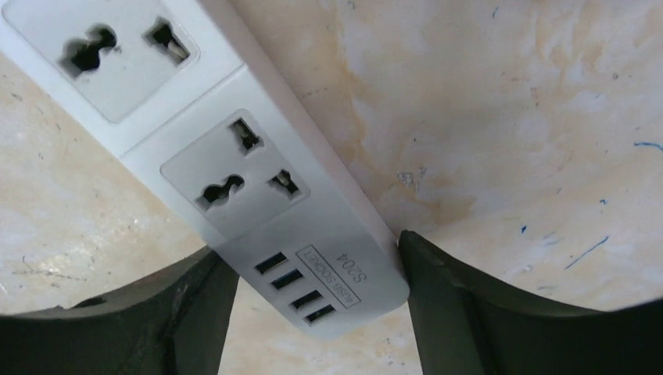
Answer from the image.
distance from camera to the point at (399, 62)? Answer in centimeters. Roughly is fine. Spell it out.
twelve centimetres

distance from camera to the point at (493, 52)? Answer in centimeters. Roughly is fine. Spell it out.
twelve centimetres

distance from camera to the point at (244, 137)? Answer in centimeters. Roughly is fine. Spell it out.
ten centimetres

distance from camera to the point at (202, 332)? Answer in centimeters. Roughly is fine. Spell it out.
ten centimetres

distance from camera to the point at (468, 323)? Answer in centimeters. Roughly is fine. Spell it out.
eight centimetres

